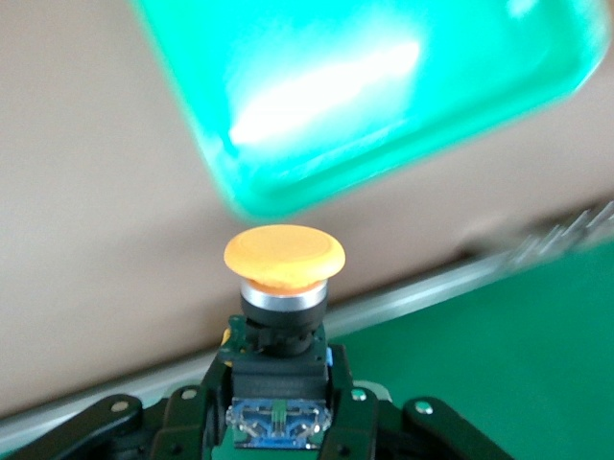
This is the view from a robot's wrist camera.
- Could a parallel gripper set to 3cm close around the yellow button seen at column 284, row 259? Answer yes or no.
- no
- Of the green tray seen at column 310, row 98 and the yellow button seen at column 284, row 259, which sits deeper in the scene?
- The green tray lies farther out.
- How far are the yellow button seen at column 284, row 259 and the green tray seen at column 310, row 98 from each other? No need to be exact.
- Estimated: 16cm.
